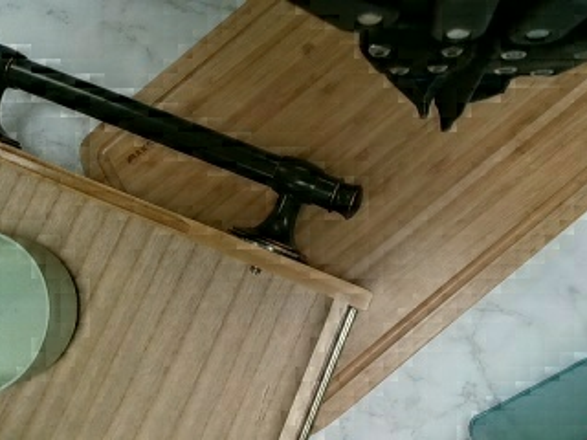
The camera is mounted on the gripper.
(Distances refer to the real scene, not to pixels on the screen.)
Operator: Next, the distance between point 542,90 and point 33,296. Roughly is fine. Tell me briefly.
Robot: approx 407 mm
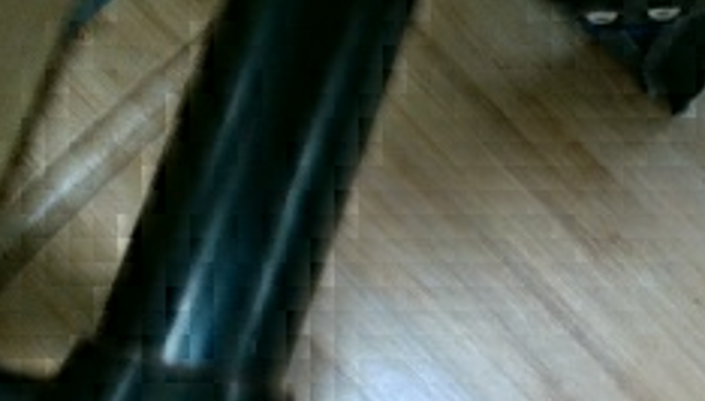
Operator: Next, the distance between point 76,221 and point 582,52. Roughly is fine. Tell me briefly.
Robot: approx 102 mm
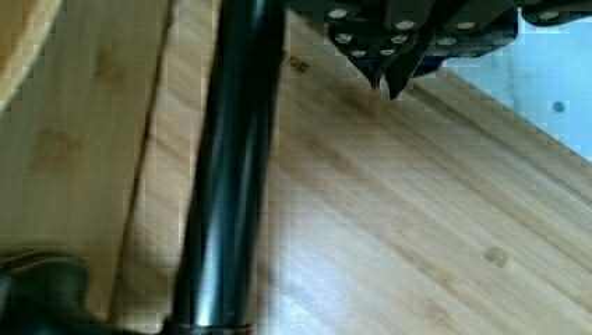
Operator: Next, the distance between point 307,190 and point 527,59. Roughly is fine. Tell me briefly.
Robot: approx 131 mm
